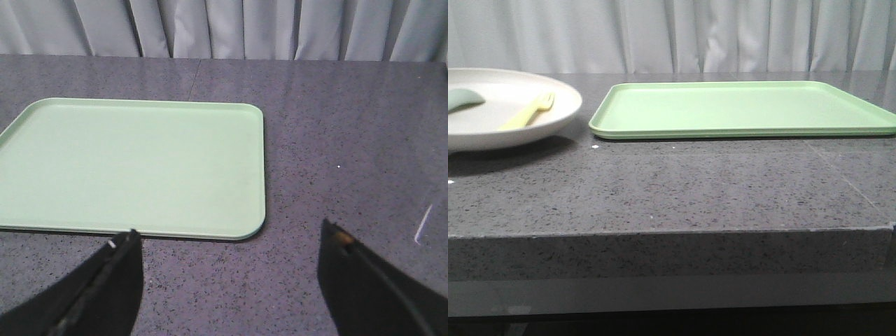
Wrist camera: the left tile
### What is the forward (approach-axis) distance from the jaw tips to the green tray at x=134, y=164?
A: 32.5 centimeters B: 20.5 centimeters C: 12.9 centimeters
A

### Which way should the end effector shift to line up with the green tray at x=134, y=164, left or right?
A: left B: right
A

